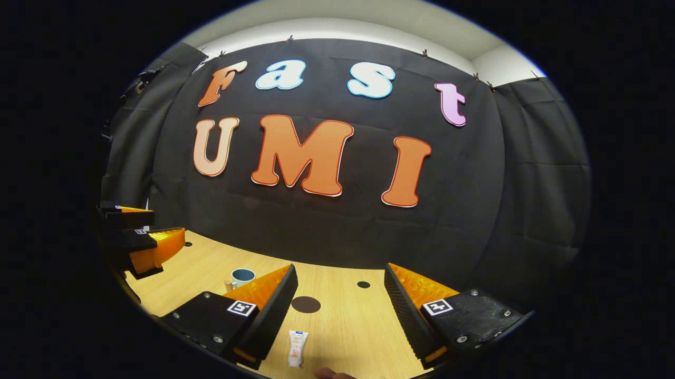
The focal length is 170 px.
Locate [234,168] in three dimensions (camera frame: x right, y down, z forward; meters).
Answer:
(-0.455, -0.127, 0.633)

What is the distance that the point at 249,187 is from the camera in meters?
0.653

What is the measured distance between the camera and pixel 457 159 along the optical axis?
64.9cm

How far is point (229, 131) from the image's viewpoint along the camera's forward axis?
59.3 centimetres

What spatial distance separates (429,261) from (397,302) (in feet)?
2.629

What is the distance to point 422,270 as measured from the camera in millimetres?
718

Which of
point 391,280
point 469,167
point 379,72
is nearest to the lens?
point 391,280

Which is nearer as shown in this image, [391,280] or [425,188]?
[391,280]

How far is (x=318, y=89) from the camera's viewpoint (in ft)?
1.904

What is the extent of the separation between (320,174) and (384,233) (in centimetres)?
40.1

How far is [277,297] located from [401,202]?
2.215ft

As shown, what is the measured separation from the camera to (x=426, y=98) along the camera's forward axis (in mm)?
591

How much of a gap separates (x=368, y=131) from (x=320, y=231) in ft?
1.677

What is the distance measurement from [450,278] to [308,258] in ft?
2.670

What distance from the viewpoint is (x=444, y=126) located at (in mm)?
617

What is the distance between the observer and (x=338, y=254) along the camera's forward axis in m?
0.732

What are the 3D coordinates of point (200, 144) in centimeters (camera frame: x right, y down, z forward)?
(-68.9, -28.1, 59.0)

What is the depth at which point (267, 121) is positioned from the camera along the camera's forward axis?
23.49 inches

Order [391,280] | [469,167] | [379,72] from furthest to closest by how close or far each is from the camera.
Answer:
[469,167]
[379,72]
[391,280]

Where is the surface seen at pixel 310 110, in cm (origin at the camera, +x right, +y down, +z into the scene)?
(-11.5, -38.5, 60.0)

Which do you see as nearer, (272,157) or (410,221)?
(272,157)

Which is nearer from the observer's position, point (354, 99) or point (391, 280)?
point (391, 280)

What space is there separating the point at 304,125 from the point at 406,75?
0.574 m
